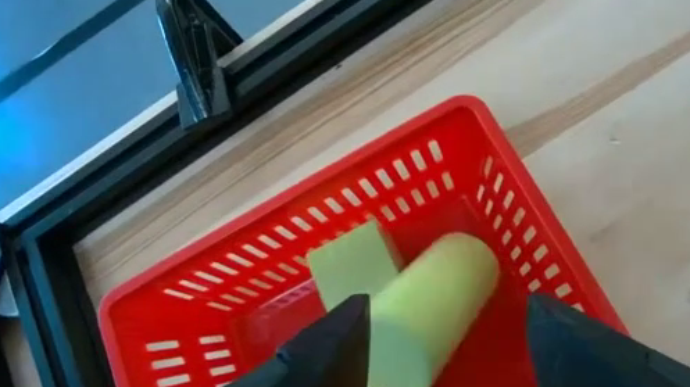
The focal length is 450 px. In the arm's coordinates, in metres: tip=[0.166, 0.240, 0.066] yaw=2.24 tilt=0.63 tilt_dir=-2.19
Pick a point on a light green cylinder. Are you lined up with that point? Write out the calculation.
Light green cylinder: at (431, 311)
Spot straight below the gripper: (471, 327)
Error right in the picture ≈ -0.011 m
Error up in the picture ≈ 0.005 m
Picture right, in the arm's axes = (cos(yaw), sin(yaw)) = (cos(2.24), sin(2.24)) = (-0.620, 0.784)
Picture up, in the arm's axes = (-sin(yaw), cos(yaw)) = (-0.784, -0.620)
Move = error right · picture right + error up · picture up = -0.011 · (-0.620, 0.784) + 0.005 · (-0.784, -0.620) = (0.003, -0.012) m
New position = tip + move = (0.166, 0.240) + (0.003, -0.012) = (0.169, 0.228) m
Distance to move = √(0.003² + (-0.012)²) = 0.012 m
Lined up (within 0.02 m)? 0.012 < 0.02, so yes
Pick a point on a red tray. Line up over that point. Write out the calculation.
Red tray: at (215, 285)
Spot straight below the gripper: (471, 327)
Error right in the picture ≈ -0.100 m
Error up in the picture ≈ 0.018 m
Picture right, in the arm's axes = (cos(yaw), sin(yaw)) = (cos(2.24), sin(2.24)) = (-0.620, 0.784)
Picture up, in the arm's axes = (-sin(yaw), cos(yaw)) = (-0.784, -0.620)
Move = error right · picture right + error up · picture up = -0.100 · (-0.620, 0.784) + 0.018 · (-0.784, -0.620) = (0.048, -0.090) m
New position = tip + move = (0.166, 0.240) + (0.048, -0.090) = (0.214, 0.150) m
Distance to move = √(0.048² + (-0.090)²) = 0.102 m
Already lined up (within 0.02 m)? 0.102 ≥ 0.02, so no
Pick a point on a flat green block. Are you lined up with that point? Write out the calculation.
Flat green block: at (347, 262)
Spot straight below the gripper: (471, 327)
Error right in the picture ≈ -0.044 m
Error up in the picture ≈ 0.025 m
Picture right, in the arm's axes = (cos(yaw), sin(yaw)) = (cos(2.24), sin(2.24)) = (-0.620, 0.784)
Picture up, in the arm's axes = (-sin(yaw), cos(yaw)) = (-0.784, -0.620)
Move = error right · picture right + error up · picture up = -0.044 · (-0.620, 0.784) + 0.025 · (-0.784, -0.620) = (0.008, -0.050) m
New position = tip + move = (0.166, 0.240) + (0.008, -0.050) = (0.174, 0.190) m
Distance to move = √(0.008² + (-0.050)²) = 0.051 m
Lined up (within 0.02 m)? 0.051 ≥ 0.02, so no
